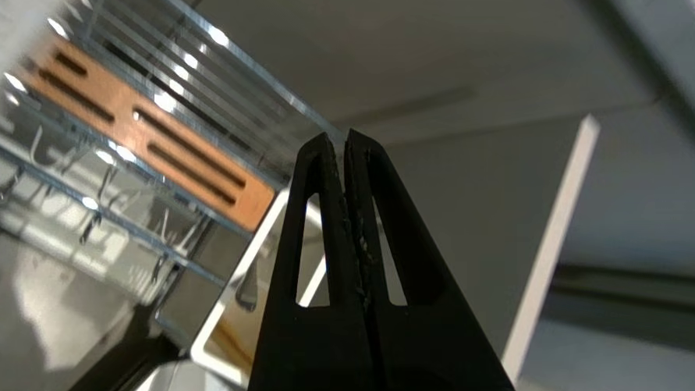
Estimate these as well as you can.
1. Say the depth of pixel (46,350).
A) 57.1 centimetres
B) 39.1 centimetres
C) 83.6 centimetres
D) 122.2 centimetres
C
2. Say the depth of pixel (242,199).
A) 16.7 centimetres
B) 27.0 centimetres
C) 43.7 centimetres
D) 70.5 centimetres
C
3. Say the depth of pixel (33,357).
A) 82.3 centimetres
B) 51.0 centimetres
A
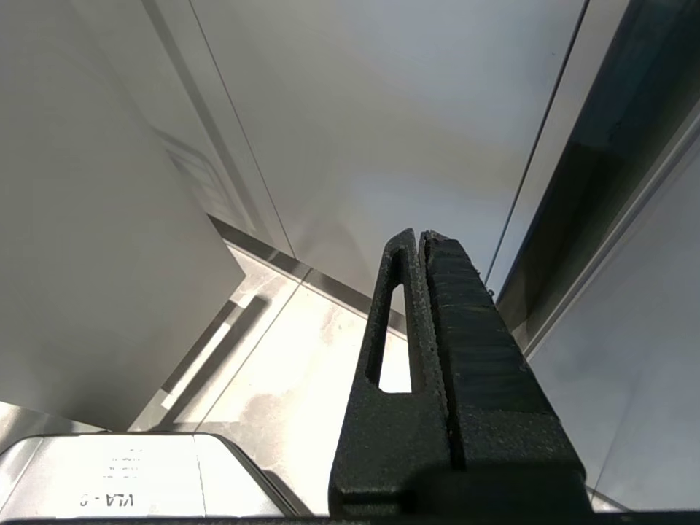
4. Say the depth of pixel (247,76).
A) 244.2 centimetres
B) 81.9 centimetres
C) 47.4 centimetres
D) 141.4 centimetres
C
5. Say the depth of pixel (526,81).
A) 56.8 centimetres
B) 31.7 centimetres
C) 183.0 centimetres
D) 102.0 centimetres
B
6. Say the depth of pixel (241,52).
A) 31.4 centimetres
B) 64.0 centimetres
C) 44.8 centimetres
C
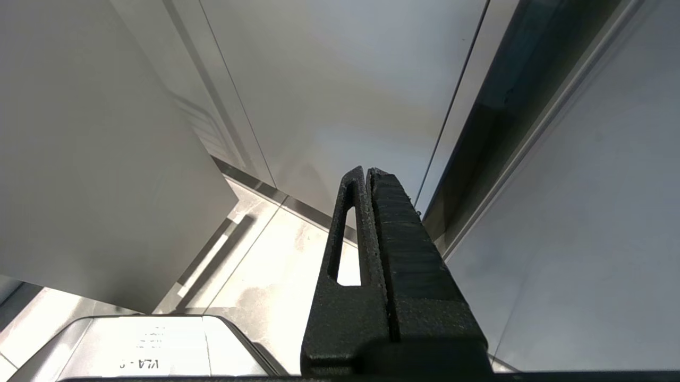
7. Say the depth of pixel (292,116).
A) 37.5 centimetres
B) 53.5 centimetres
B
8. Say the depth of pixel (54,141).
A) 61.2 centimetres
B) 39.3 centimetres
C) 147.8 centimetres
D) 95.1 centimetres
B
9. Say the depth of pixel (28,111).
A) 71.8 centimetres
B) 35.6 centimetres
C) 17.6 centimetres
B
